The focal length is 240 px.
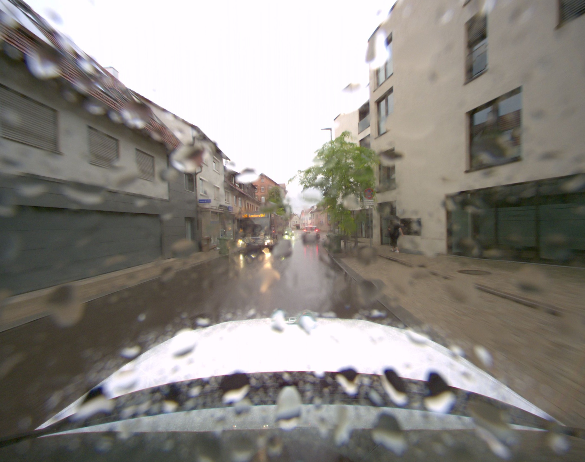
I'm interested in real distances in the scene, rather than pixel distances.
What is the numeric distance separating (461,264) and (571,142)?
173 inches

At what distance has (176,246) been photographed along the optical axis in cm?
1344

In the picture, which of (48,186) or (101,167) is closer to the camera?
(48,186)

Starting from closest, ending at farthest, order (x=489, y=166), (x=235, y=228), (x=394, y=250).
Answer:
(x=489, y=166), (x=394, y=250), (x=235, y=228)

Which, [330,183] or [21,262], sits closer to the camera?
[21,262]

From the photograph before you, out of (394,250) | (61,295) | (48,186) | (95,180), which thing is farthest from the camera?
(394,250)

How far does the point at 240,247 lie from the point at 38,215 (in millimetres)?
14565

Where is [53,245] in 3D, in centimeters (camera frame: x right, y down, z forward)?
(-684, 40, 670)

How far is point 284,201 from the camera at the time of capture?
208 ft

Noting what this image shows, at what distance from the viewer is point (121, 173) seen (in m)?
9.41

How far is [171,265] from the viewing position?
412 inches

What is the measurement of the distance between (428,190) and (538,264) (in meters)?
5.19

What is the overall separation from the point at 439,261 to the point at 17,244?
1264 cm

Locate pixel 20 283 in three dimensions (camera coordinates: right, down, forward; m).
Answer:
(-6.78, 1.29, 5.86)

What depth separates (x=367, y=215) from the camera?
22375mm

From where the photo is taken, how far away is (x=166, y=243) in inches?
491

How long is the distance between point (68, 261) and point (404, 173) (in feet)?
48.8

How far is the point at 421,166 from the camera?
1184 centimetres

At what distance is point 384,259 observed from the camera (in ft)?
34.9

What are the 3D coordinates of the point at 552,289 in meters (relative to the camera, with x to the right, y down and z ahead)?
(5.10, 1.12, 4.64)

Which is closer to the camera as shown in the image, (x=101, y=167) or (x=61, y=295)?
(x=61, y=295)

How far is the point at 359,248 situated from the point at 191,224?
1125cm

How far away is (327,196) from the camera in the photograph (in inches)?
515
